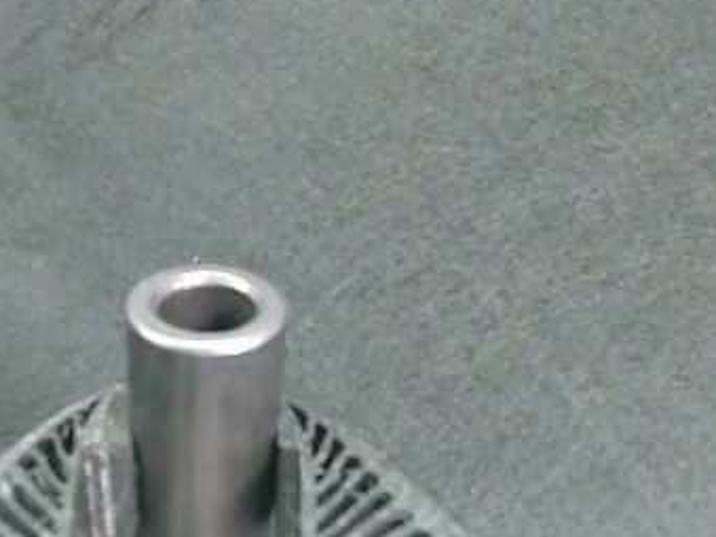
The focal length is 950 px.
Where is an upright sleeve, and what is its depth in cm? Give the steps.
Position in the image: (208, 366)
Edges: (127, 420), (277, 420)
Size in the image = 277 - 127 = 150 px
True size ~ 1.8 cm
Distance from the camera = focal length * true size / size in the image = 950 * 1.8 / 150 = 11.4 cm
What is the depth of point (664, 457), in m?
0.168
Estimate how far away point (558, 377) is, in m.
0.173
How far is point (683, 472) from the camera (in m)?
0.167
